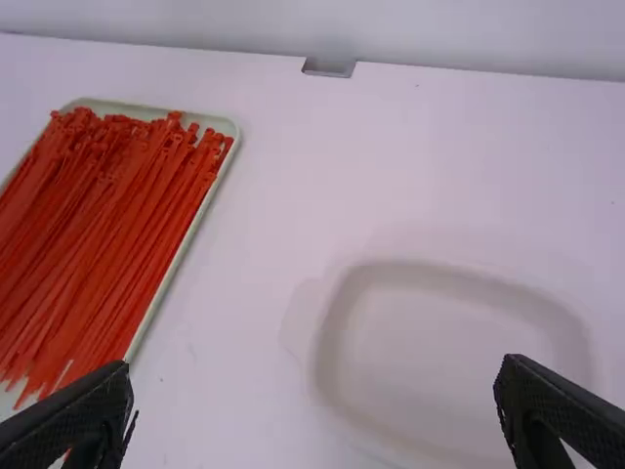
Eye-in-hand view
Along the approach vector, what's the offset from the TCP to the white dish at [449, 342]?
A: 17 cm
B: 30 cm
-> A: 17 cm
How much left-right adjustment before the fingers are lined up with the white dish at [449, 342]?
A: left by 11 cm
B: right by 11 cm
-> B: right by 11 cm
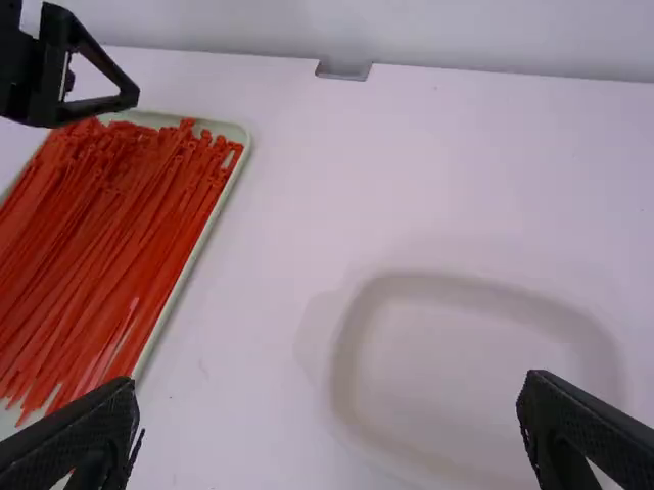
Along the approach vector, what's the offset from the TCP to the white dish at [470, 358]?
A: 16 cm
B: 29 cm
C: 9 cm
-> A: 16 cm
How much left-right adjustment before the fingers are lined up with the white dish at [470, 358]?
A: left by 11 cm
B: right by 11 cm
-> B: right by 11 cm
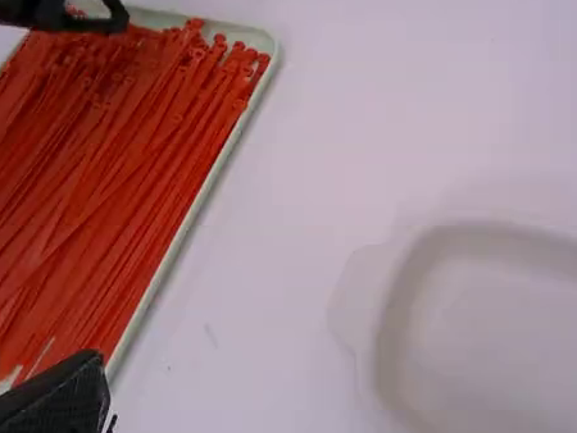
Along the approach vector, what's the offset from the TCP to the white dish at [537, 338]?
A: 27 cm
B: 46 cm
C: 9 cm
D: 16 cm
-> D: 16 cm
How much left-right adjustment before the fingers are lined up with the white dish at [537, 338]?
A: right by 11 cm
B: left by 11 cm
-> A: right by 11 cm
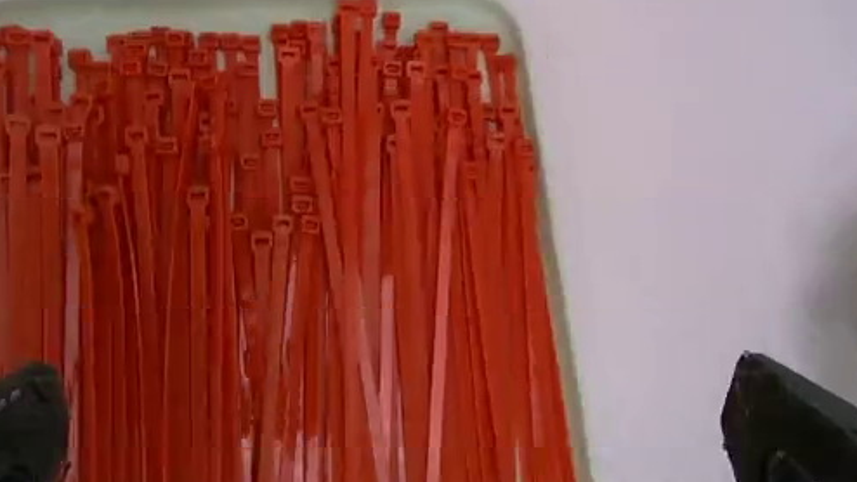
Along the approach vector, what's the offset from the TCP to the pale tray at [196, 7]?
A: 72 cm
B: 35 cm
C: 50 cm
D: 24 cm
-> D: 24 cm
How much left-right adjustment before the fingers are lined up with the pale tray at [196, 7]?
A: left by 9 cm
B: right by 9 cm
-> A: left by 9 cm
